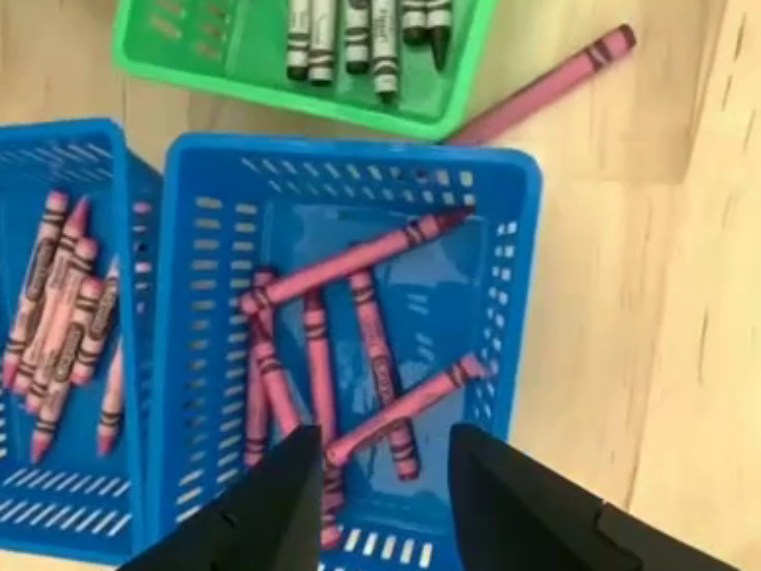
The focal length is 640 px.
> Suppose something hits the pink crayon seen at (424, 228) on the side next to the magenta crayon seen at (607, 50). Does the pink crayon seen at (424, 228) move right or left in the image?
left
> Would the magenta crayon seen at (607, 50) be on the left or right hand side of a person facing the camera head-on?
left
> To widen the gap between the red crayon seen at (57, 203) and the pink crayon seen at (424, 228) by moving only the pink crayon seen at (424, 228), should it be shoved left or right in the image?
right
